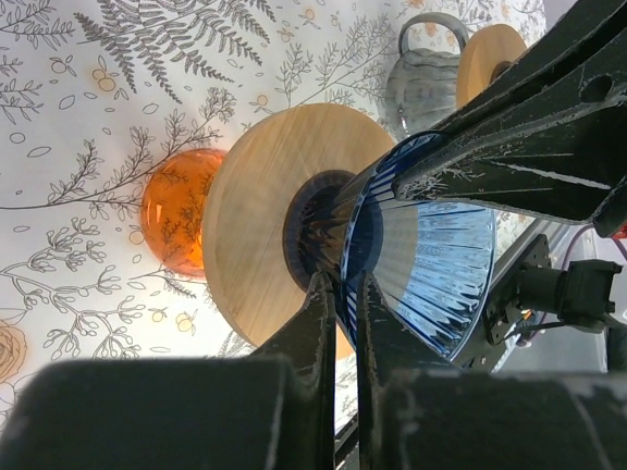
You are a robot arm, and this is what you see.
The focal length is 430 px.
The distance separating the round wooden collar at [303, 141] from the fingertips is 7 centimeters.
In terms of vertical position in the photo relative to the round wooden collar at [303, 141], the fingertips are further down.
